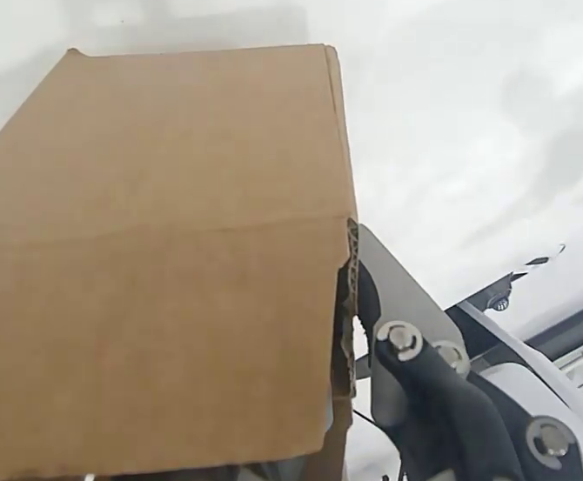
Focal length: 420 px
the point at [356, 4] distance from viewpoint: 16.7 centimeters
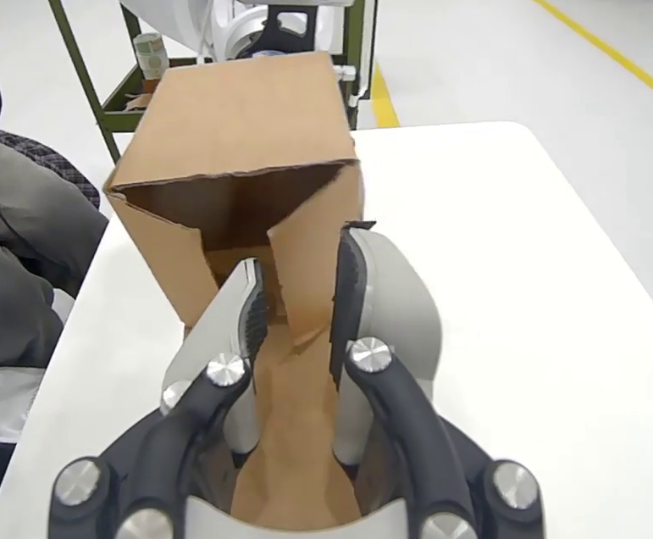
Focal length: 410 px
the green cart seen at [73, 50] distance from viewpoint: 84.2 centimeters
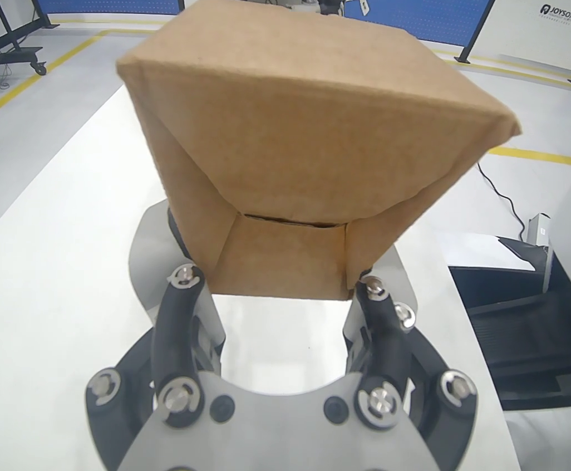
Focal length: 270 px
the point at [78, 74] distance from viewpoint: 182.7 centimeters
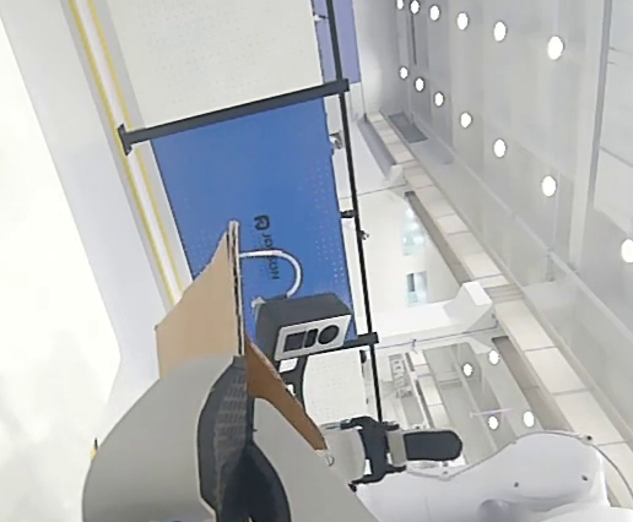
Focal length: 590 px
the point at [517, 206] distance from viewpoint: 760.2 centimeters
